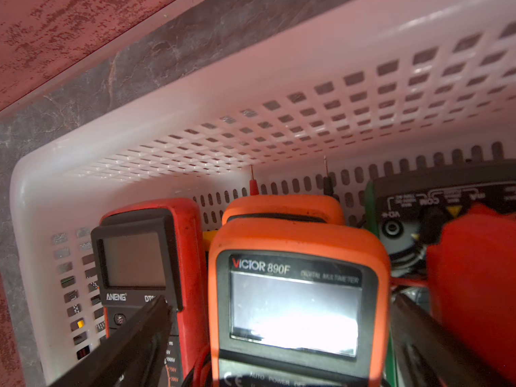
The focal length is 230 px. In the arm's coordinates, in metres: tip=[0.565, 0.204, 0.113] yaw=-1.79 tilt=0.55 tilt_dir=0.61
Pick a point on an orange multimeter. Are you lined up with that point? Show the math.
Orange multimeter: at (298, 297)
Going straight down, the gripper lands at: (277, 309)
Gap right in the picture ≈ 0.010 m
Gap up in the picture ≈ 0.007 m
Picture right, in the arm's axes = (cos(yaw), sin(yaw)) = (cos(-1.79), sin(-1.79)) = (-0.217, -0.976)
Picture up, in the arm's axes = (-sin(yaw), cos(yaw)) = (0.976, -0.217)
Move = gap right * picture right + gap up * picture up = 0.010 * (-0.217, -0.976) + 0.007 * (0.976, -0.217) = (0.005, -0.011) m
New position = tip + move = (0.565, 0.204) + (0.005, -0.011) = (0.570, 0.193) m
Distance to move = sqrt(0.005^2 + (-0.011)^2) = 0.012 m
Lined up (within 0.02 m)? 0.012 < 0.02, so yes
